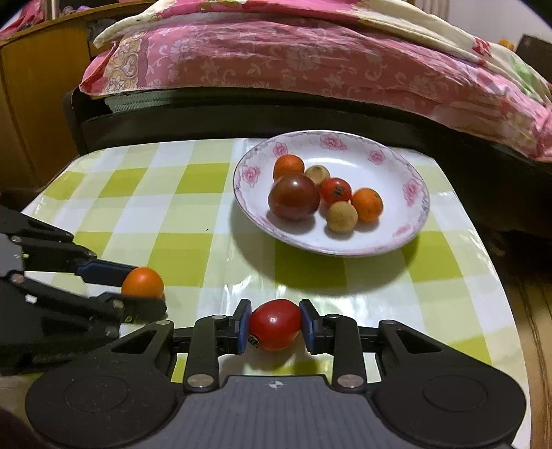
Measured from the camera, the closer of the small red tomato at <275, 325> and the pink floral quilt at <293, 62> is the small red tomato.
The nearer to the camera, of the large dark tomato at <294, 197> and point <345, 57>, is the large dark tomato at <294, 197>.
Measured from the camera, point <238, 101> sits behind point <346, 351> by 9.1 inches.
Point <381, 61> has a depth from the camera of 9.5 inches.
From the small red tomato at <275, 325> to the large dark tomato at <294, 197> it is 4.3 inches.
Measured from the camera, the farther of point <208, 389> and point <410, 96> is point <410, 96>.
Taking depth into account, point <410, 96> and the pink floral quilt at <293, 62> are 6.2 inches apart.
